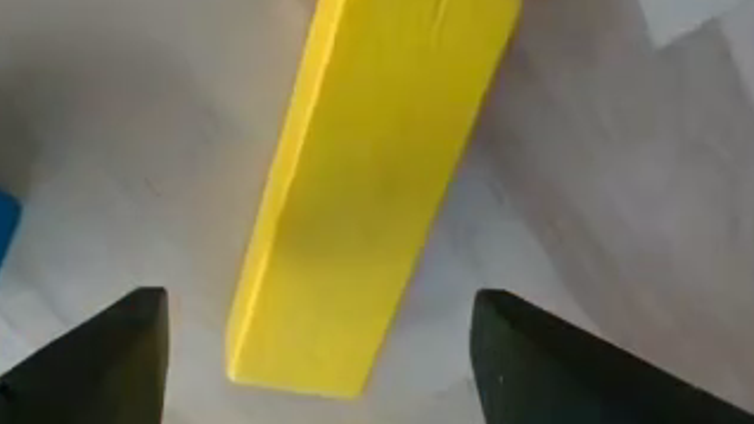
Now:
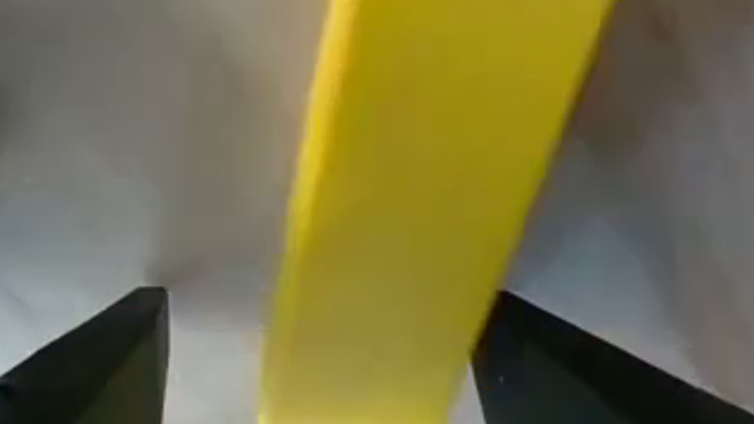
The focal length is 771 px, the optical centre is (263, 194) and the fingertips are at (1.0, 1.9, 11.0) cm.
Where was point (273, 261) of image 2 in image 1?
[242, 255]
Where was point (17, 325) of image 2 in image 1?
[54, 319]
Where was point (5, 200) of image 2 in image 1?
[50, 222]
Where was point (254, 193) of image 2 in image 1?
[232, 204]
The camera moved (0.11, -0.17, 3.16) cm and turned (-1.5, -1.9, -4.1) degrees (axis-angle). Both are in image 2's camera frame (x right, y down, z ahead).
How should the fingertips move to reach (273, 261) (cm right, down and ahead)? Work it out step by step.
Same point in image 1: (242, 255)
Lens distortion: small
Corrected for the turn = (242, 255) rotated by (1.5, 1.9, 4.1) degrees = (264, 234)
Parallax in y = 234 - 261 = -27 px
Pixels from centre = 234 - 194 = 40 px
Depth = (focal length * move down - pixels from centre * move ahead) / parallax = (771 * (-0.17) - 40 * 3.16) / (-27) = (-131.07 - 126.4) / (-27) = -257.47 / (-27) = 9.5 cm
Right of the camera = (x - centre x) * depth / focal length = (273 - 263) * 9.5 / 771 = 0.1 cm
Down from the camera = (y - centre y) * depth / focal length = (261 - 194) * 9.5 / 771 = 0.8 cm
Offset = (right, down, depth) - fingertips = (0.1, 0.8, 9.5) - (1.0, 1.9, 11.0) = (-0.9, -1.1, -1.5) cm
Is that point where the fingertips would close? maybe
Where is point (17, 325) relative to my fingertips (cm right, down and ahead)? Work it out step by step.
Same point in image 1: (54, 319)
Lens distortion: small
Corrected for the turn = (54, 319) rotated by (1.5, 1.9, 4.1) degrees = (74, 283)
Parallax in x = 74 - 17 = 57 px
Pixels from centre = 74 - 263 = -189 px
Depth = (focal length * move right - pixels from centre * move ahead) / parallax = (771 * 0.11 - (-189) * 3.16) / 57 = (84.81 - (-597.24)) / 57 = 682.05 / 57 = 12.0 cm
Right of the camera = (x - centre x) * depth / focal length = (17 - 263) * 12.0 / 771 = -3.8 cm
Down from the camera = (y - centre y) * depth / focal length = (325 - 194) * 12.0 / 771 = 2.0 cm
Offset = (right, down, depth) - fingertips = (-3.8, 2.0, 12.0) - (1.0, 1.9, 11.0) = (-4.8, 0.1, 1.0) cm
Is that point where the fingertips would close? maybe
